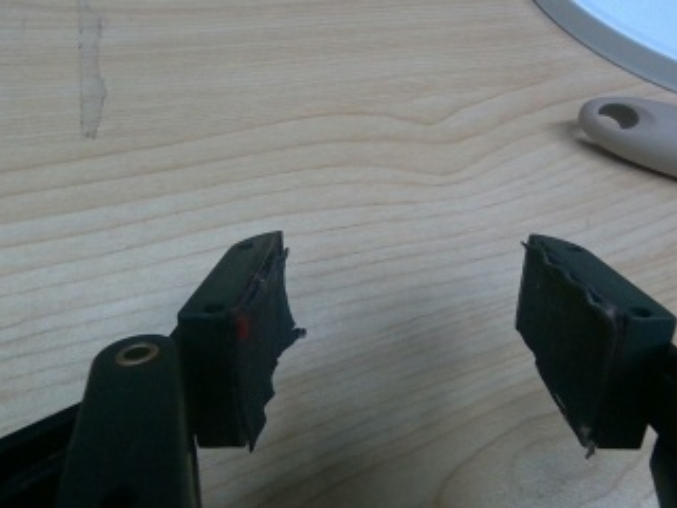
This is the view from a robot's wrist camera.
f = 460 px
point (136, 246) camera distance	14.0 cm
distance from camera to point (290, 456)	11.1 cm
point (47, 183) depth (from camera)	15.1 cm
point (13, 39) rearward offset from point (235, 221)	4.1 cm
